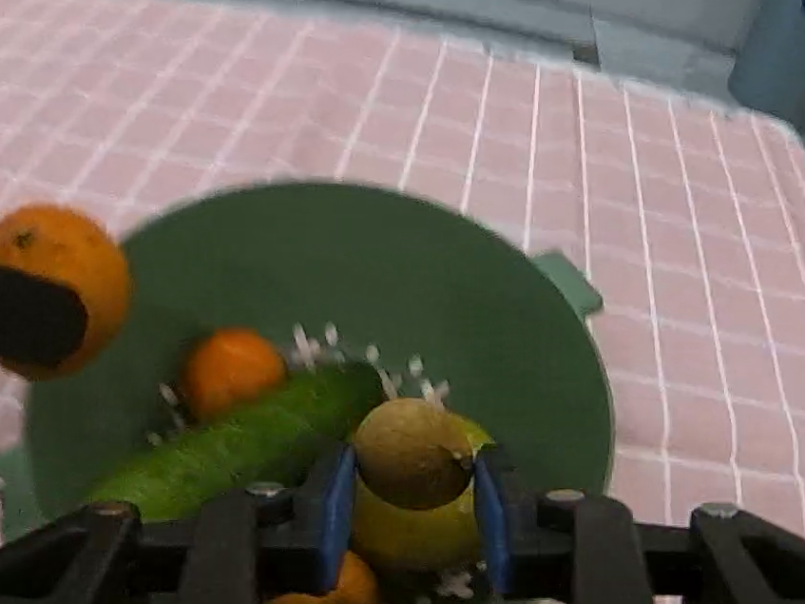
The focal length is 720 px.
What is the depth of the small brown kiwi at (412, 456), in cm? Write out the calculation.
True span: about 2.3 cm
Opposite edges: (412, 399), (412, 509)
Apparent span = 509 - 399 = 110 px
Distance = focal length * true span / apparent span = 720 * 2.3 / 110 = 15.1 cm
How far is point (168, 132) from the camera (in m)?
0.42
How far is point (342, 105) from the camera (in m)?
0.46
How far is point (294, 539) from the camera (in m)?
0.10
